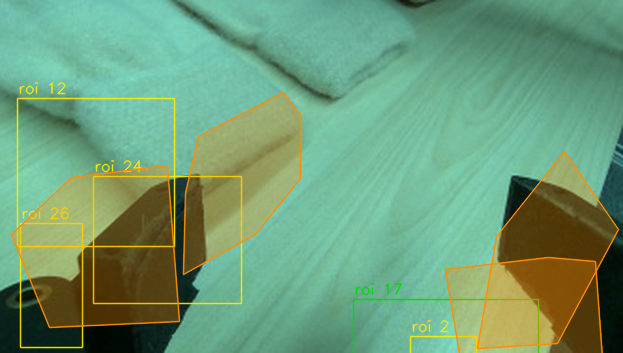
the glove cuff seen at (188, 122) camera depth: 16.0 centimeters
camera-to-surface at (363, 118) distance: 19.1 centimeters
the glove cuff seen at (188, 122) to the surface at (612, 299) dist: 14.2 centimeters
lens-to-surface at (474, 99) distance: 21.3 centimeters
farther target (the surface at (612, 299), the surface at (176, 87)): the surface at (176, 87)
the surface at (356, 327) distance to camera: 13.4 centimeters
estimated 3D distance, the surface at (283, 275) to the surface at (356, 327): 3.0 centimeters
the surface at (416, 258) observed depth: 15.3 centimeters
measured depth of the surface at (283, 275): 14.1 centimeters
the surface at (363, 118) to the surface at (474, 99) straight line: 6.6 centimeters
